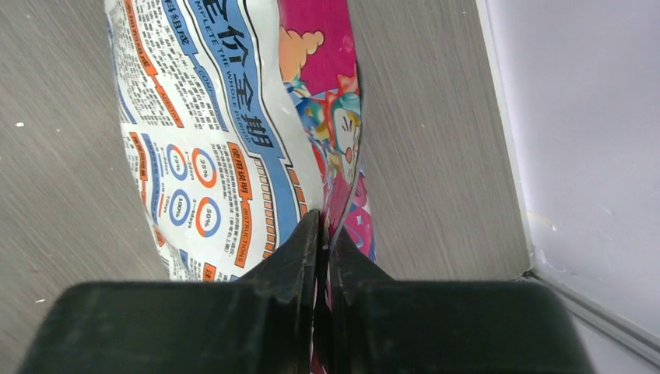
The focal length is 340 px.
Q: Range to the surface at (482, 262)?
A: 55.2 cm
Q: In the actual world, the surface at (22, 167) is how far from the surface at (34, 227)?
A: 6.3 cm
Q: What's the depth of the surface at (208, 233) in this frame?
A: 20.3 cm
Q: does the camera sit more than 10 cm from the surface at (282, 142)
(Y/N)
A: Y
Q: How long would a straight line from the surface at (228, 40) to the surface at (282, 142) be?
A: 4.4 cm
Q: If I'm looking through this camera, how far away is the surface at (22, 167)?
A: 32.1 cm
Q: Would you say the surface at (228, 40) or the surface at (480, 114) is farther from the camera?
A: the surface at (480, 114)
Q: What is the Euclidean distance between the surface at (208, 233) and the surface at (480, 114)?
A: 41.2 cm
